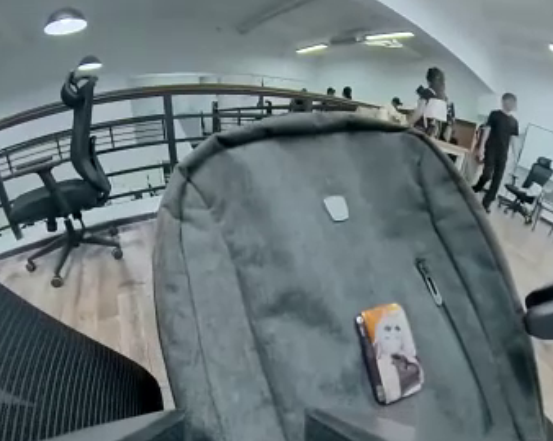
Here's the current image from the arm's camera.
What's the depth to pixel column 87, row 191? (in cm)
117 centimeters

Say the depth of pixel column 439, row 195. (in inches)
9 inches

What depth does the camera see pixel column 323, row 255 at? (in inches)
7 inches

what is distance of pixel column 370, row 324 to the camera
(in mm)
167 millimeters

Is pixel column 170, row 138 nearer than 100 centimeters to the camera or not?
no

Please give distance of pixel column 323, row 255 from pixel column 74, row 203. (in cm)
147 centimeters

